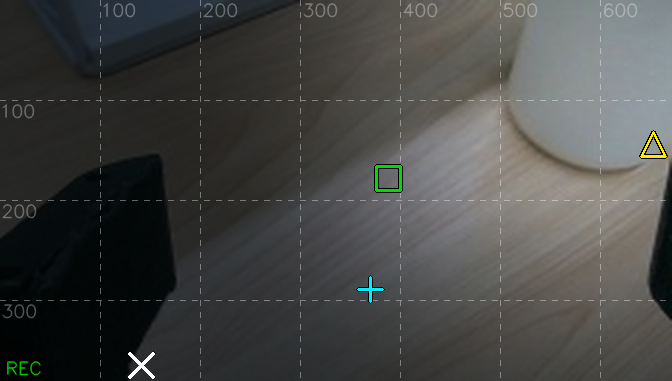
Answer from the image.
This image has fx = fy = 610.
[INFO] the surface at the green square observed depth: 22 cm
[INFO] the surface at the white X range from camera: 18 cm
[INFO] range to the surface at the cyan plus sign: 19 cm
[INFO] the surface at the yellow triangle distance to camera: 21 cm
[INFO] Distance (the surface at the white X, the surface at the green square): 10 cm
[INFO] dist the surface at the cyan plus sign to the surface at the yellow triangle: 11 cm
